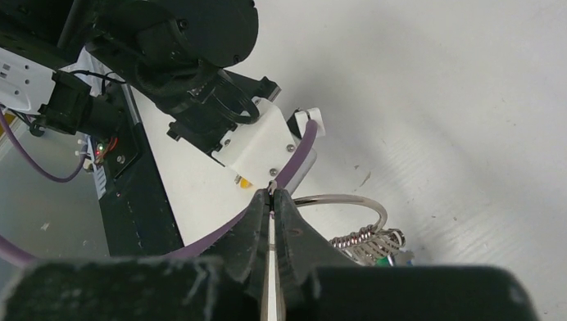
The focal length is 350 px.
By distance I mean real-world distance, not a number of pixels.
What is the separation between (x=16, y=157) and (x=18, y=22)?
77.9 cm

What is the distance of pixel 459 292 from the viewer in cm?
3.2

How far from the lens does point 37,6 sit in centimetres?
17.9

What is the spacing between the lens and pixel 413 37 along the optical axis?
14.35 inches

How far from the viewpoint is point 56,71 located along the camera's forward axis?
0.506 meters

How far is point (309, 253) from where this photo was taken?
8.1 centimetres

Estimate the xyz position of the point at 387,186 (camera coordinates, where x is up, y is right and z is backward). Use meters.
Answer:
(-0.024, 0.098, -0.336)

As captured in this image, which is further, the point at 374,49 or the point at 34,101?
the point at 34,101

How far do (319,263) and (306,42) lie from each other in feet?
1.304

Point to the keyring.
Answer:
[355,200]

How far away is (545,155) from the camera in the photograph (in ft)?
0.916

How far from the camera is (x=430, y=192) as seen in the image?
315mm

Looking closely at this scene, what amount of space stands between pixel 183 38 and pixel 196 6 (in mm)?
18

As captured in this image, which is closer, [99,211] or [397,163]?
[397,163]

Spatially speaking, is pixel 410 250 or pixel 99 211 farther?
pixel 99 211

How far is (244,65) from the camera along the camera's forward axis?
1.585 feet

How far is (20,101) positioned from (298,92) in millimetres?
370

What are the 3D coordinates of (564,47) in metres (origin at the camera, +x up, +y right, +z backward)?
(0.094, 0.232, -0.293)
